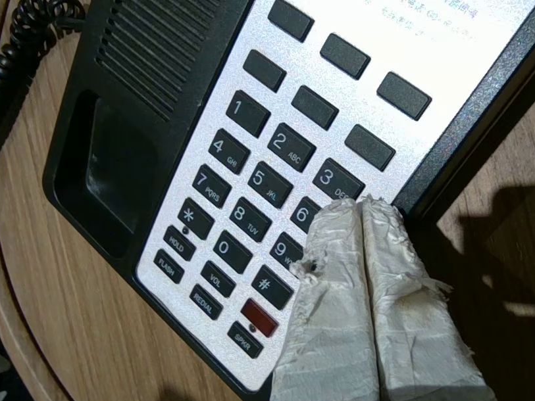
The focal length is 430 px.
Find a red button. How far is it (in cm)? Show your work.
Position in the image: (254, 313)
Edges: (245, 304), (273, 331)
Size in the image = √((273 − 245)² + (331 − 304)²) = 39 px
Actual size ≈ 1.6 cm
Distance from the camera = focal length × actual size ÷ size in the image = 430 × 1.6 ÷ 39 = 17.6 cm
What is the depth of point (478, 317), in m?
0.164
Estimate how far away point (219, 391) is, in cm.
21.9
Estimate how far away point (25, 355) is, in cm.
26.3
